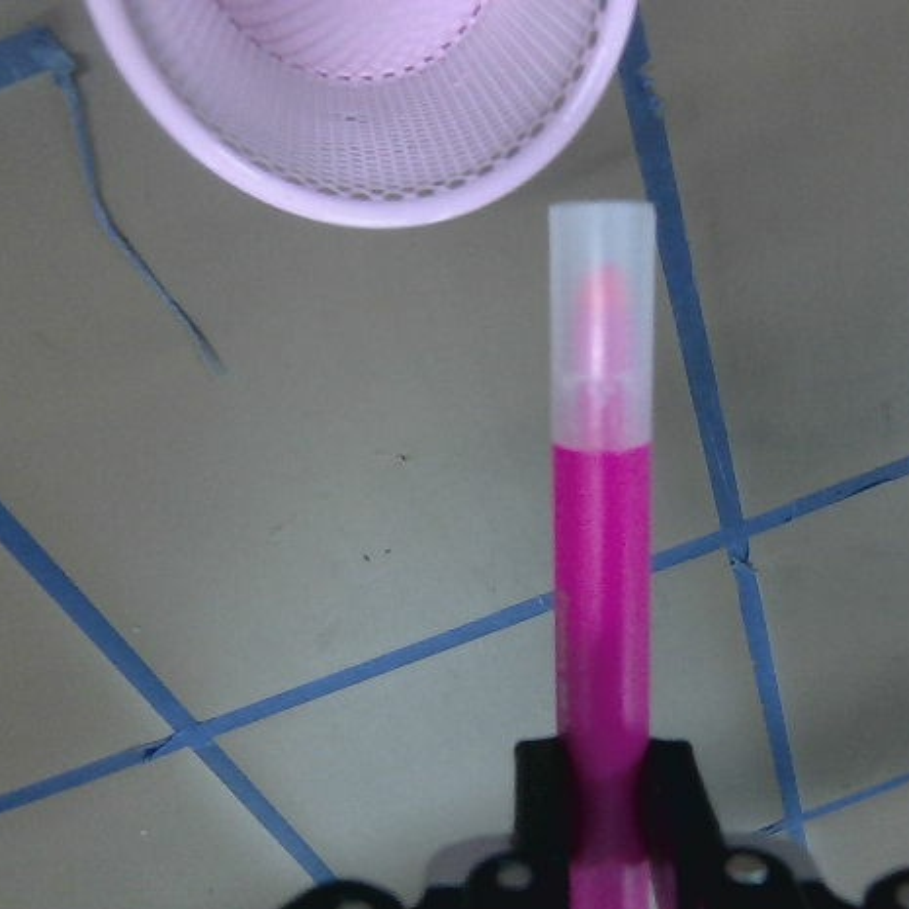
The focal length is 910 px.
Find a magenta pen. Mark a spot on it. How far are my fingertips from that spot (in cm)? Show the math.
Where the fingertips would meet: at (602, 796), depth ≈ 16.0 cm
Magenta pen: at (599, 239), depth ≈ 13.4 cm
Ahead = object depth - fingertip depth = 13.4 - 16.0 = -2.6 cm
Right of the fingertips ≈ -0.2 cm
Down from the fingertips ≈ -9.1 cm
Total distance = √(ahead² + right² + down²) = √((-2.6)² + (-0.2)² + (-9.1)²) = 9.5 cm
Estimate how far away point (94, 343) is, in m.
0.272
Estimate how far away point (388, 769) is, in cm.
41.7
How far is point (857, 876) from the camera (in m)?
0.579
